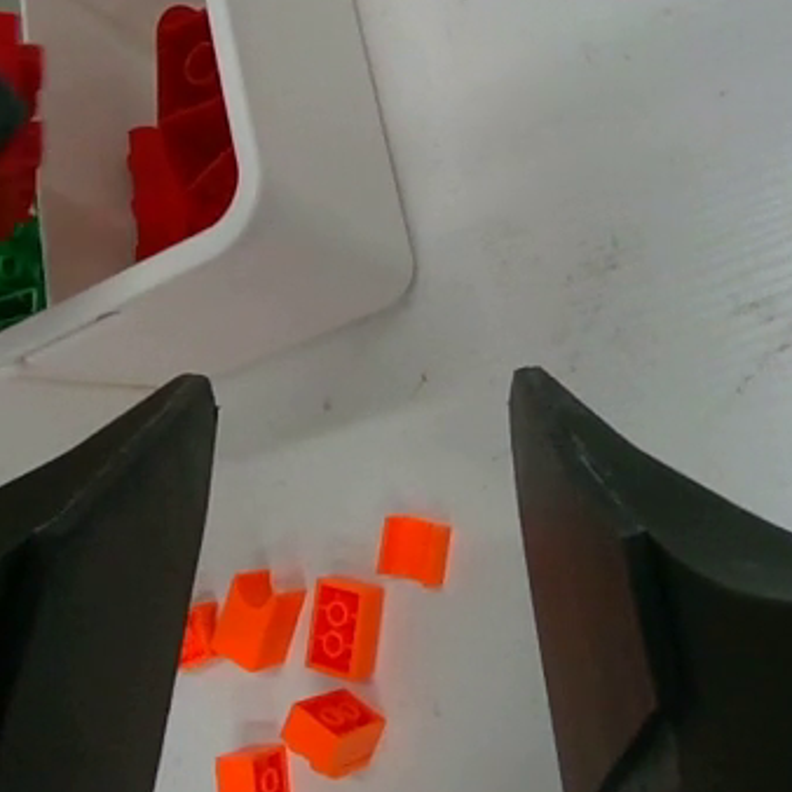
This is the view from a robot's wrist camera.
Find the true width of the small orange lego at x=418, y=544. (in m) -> About 0.018 m.
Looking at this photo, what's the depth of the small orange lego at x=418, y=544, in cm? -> About 24.4 cm.
